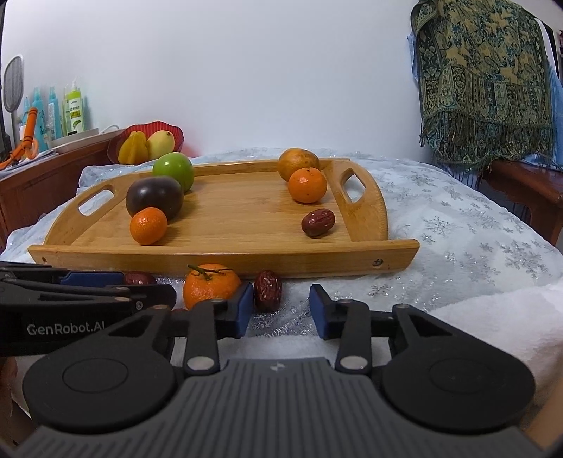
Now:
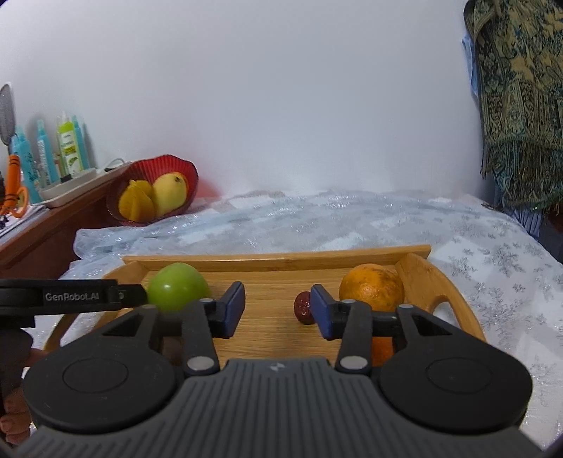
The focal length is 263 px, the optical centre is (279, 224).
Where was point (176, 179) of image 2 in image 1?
[167, 133]
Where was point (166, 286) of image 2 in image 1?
[168, 162]
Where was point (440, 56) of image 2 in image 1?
[386, 50]
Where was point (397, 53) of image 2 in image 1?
[349, 46]
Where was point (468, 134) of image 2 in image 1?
[409, 112]
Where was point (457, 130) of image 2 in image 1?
[399, 109]
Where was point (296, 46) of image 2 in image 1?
[268, 40]
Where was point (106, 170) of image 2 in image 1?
[104, 132]
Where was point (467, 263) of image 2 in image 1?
[384, 177]
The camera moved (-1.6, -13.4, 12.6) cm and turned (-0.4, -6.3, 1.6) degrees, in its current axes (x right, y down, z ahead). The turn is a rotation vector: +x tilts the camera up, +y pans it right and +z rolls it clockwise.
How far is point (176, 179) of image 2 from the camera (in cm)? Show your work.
Match in image 1: (167, 133)
Lens distortion: too large to triangulate
Estimated depth ≈ 48.5 cm
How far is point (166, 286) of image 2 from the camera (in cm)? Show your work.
Match in image 1: (168, 162)
Lens distortion: too large to triangulate
Estimated depth ≈ 20.6 cm
